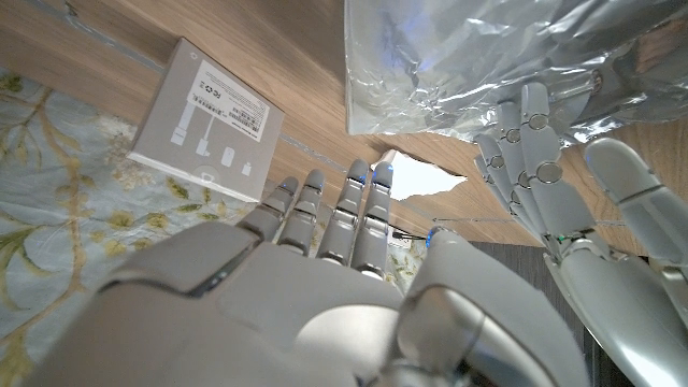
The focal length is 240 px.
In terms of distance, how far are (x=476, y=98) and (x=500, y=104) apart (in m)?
0.019

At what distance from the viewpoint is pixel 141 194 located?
0.424m

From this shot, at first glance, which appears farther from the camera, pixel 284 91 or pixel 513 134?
pixel 284 91

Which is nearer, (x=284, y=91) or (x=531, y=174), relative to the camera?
(x=531, y=174)

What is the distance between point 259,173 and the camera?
25.3 cm

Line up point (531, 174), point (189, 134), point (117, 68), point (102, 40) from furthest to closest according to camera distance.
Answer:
point (117, 68), point (102, 40), point (189, 134), point (531, 174)

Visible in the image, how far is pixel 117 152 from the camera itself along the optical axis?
0.415m

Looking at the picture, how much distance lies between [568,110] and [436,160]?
0.445 ft

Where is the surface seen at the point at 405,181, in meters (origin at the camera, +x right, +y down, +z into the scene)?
(0.082, -0.028, 0.343)

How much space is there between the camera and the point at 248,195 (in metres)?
0.245

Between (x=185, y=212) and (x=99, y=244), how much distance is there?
4.86 inches

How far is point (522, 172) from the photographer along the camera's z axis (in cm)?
16.6

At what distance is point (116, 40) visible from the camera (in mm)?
228

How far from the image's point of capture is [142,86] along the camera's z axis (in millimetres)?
301

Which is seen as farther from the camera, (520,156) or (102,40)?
(102,40)

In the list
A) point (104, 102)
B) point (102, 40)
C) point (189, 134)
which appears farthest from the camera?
point (104, 102)

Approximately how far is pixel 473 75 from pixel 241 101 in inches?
8.15

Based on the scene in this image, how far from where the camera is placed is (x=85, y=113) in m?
0.399

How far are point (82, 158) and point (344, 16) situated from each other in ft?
1.623

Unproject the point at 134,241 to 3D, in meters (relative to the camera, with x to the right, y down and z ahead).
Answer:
(-0.365, 0.062, 0.408)

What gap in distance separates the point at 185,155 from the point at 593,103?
1.021ft

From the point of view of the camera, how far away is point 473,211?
0.445 m

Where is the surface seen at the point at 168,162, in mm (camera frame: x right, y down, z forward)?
(-147, -30, 194)
